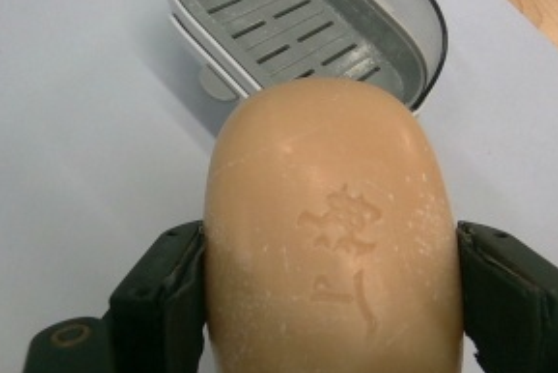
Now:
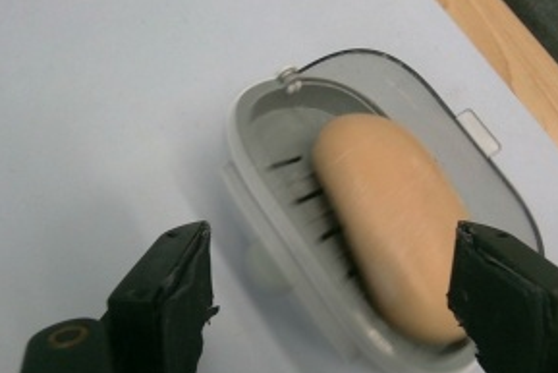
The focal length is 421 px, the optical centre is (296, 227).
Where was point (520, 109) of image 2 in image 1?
out of view
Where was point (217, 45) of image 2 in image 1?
out of view
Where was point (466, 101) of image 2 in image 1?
out of view
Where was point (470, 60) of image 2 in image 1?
out of view
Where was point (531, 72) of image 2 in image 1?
out of view
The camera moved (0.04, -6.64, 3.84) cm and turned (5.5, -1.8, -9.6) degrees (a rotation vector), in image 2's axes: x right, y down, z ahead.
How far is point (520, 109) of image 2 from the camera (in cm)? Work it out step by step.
Same point in image 1: out of view, so can't triangulate
Depth by eye: about 22.8 cm
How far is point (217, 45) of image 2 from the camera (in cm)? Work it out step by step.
Same point in image 1: out of view, so can't triangulate
Depth by eye: about 21.9 cm
